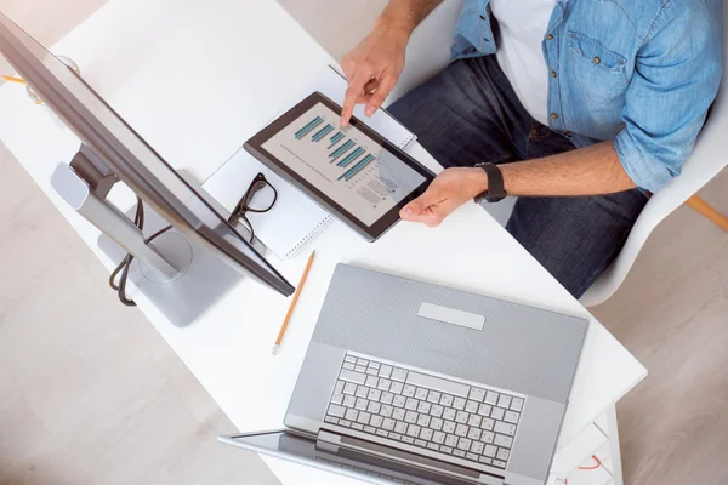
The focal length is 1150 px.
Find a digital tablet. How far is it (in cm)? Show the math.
Location: (340, 165)
Edges: (267, 126), (408, 201)
Size in pixels = √((408 − 267)² + (201 − 126)²) = 160 px
Actual size ≈ 24.4 cm
Depth = focal length × actual size ÷ size in pixels = 1150 × 24.4 ÷ 160 = 175.4 cm
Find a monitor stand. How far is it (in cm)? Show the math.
Location: (155, 261)
Edges: (58, 166), (214, 302)
Size in pixels = √((214 − 58)² + (302 − 166)²) = 207 px
Actual size ≈ 31.9 cm
Depth = focal length × actual size ÷ size in pixels = 1150 × 31.9 ÷ 207 = 177.2 cm
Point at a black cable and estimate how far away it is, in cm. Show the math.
Location: (130, 258)
Edges: (119, 300), (143, 203)
Size in pixels = √((143 − 119)² + (300 − 203)²) = 100 px
Actual size ≈ 15.5 cm
Depth = focal length × actual size ÷ size in pixels = 1150 × 15.5 ÷ 100 = 178.2 cm
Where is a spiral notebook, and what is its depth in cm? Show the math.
Location: (290, 200)
Edges: (251, 222), (363, 108)
Size in pixels = √((363 − 251)² + (222 − 108)²) = 160 px
Actual size ≈ 24.8 cm
Depth = focal length × actual size ÷ size in pixels = 1150 × 24.8 ÷ 160 = 178.2 cm
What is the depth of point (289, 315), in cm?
175.2
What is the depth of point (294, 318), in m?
1.76
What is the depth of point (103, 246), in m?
1.84
